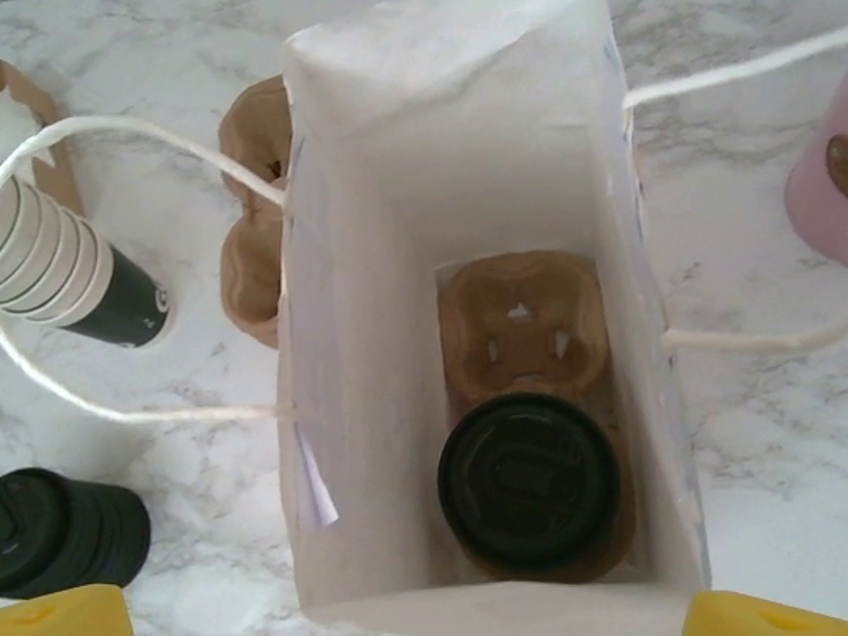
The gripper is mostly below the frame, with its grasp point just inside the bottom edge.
To center the paper bag at (372, 190) on the gripper's axis, what sideways and vertical motion is required, in millimetres? Use a full sentence. Answer: The planar move that aligns the end effector with the paper bag at (372, 190) is 18 millimetres to the left and 30 millimetres up.
distance left right from fingers to the cardboard carrier at (527, 323), in millimetres? Use a full sentence. Answer: To be in line with the cardboard carrier at (527, 323), the fingertips should slide 86 millimetres to the right.
How far past the fingertips, in the pointing direction, is the paper bag at (372, 190), in millimetres? Use a full sentence. Answer: The approach-axis offset between the TCP and the paper bag at (372, 190) is 250 millimetres.
Sighting down the gripper, is the takeout coffee at (530, 481) within 50 millimetres of that line? Answer: no
Would moving the gripper 80 millimetres in its pointing direction leave it still before the takeout coffee at (530, 481)? Answer: yes
